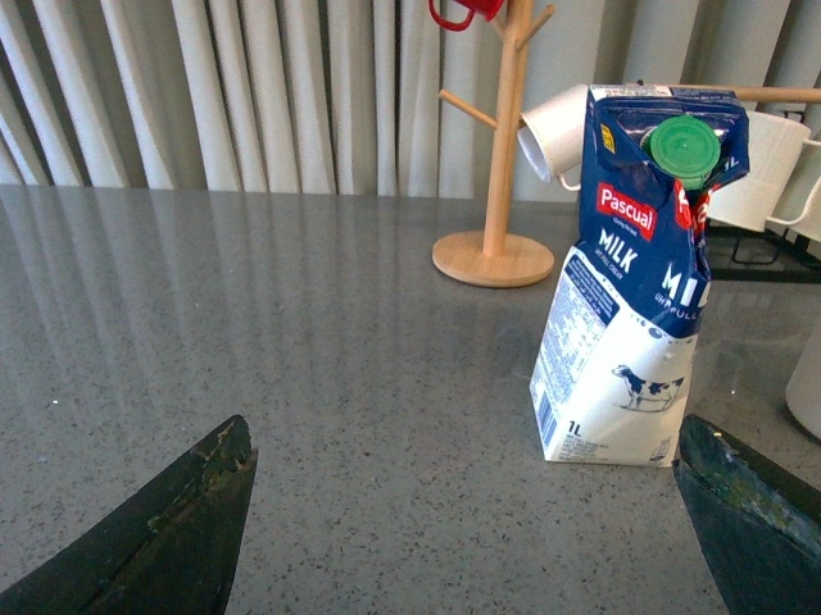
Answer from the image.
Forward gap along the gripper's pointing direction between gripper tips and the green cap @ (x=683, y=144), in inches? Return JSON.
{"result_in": 5.9}
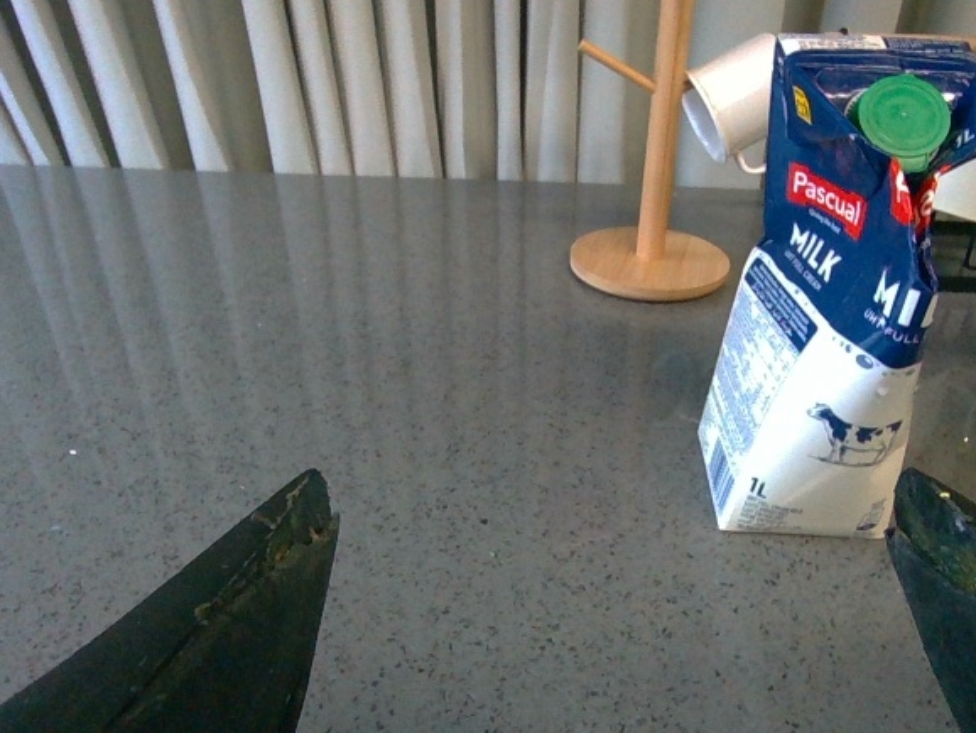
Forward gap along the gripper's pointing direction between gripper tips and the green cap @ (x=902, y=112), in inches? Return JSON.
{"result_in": 5.9}
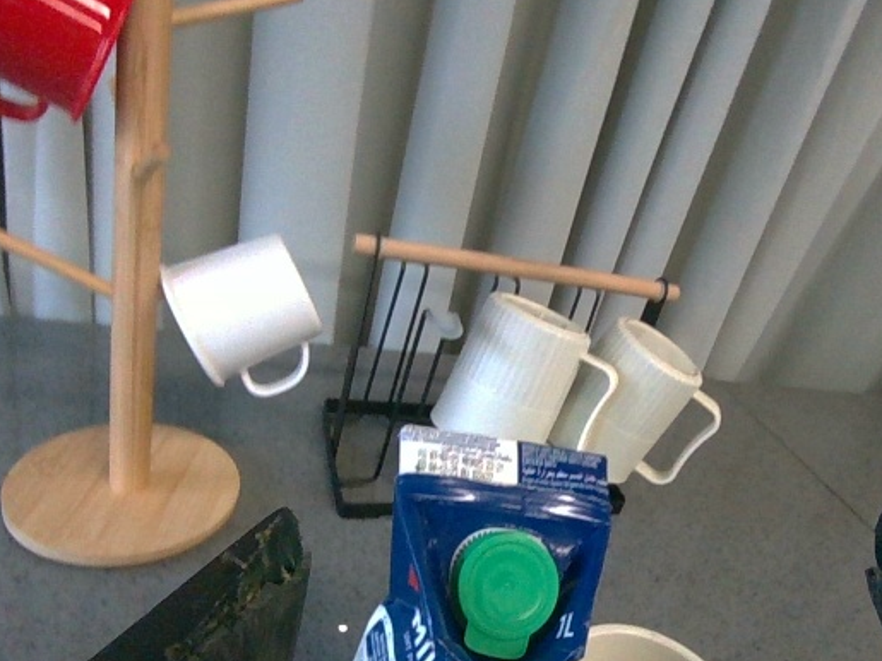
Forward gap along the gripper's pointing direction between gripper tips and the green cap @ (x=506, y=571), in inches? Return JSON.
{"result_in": 2.1}
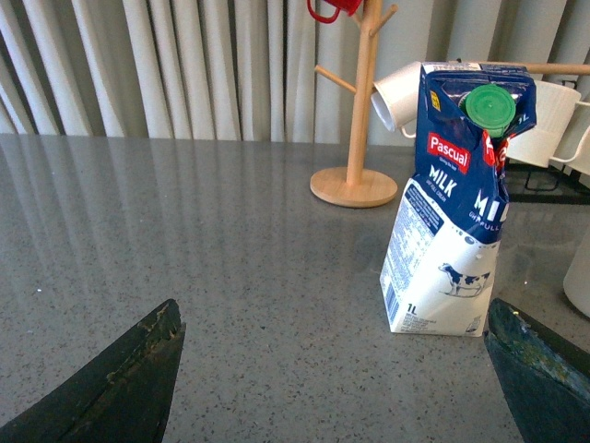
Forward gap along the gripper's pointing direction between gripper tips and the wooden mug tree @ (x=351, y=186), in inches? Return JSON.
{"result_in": 16.0}
